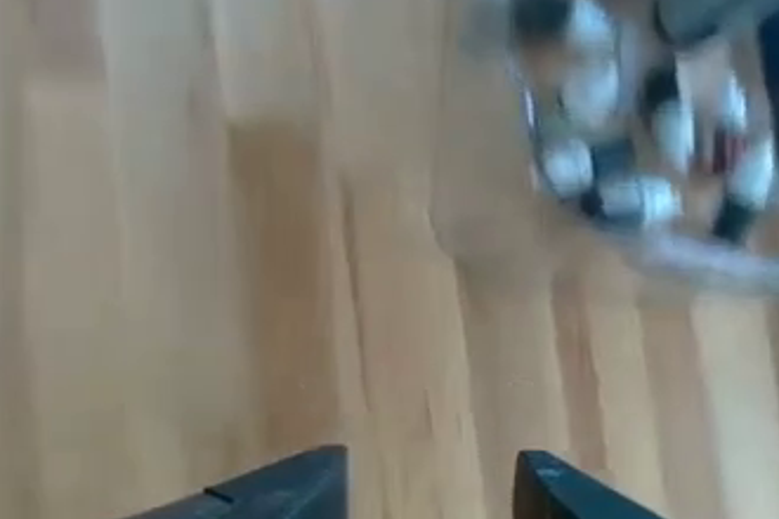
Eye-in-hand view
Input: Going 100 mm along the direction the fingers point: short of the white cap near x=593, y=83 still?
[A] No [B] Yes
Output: [B]
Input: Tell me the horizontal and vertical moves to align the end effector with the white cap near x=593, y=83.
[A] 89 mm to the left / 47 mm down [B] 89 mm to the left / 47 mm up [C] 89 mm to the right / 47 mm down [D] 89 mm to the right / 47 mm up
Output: [D]
